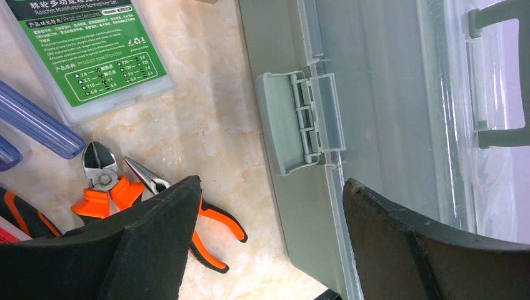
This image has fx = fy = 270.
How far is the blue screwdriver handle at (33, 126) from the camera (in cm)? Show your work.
True size ≈ 2.0 cm
Opposite edges: (27, 135), (44, 111)
Size in the image = √((44 − 27)² + (135 − 111)²) = 29 px
Depth = focal length × true size / size in the image = 270 × 2.0 / 29 = 18.6 cm
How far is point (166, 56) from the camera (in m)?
0.272
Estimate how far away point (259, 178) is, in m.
0.344
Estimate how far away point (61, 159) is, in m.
0.215
